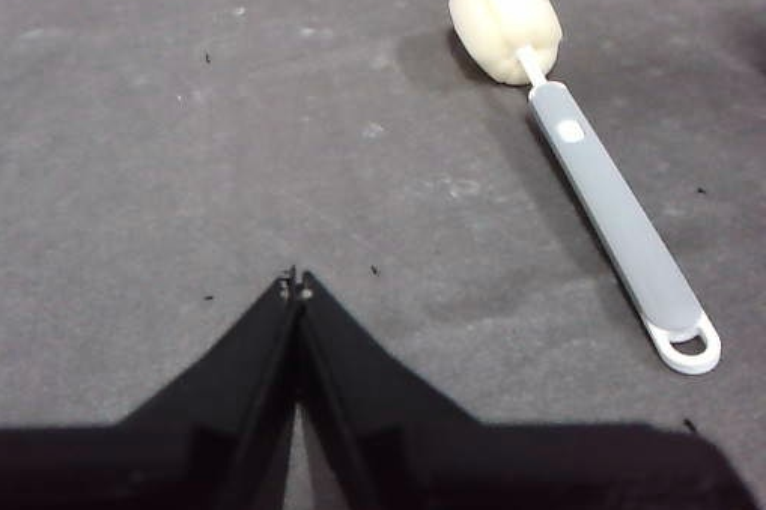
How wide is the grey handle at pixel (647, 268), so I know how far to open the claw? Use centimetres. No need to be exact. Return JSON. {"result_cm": 2}
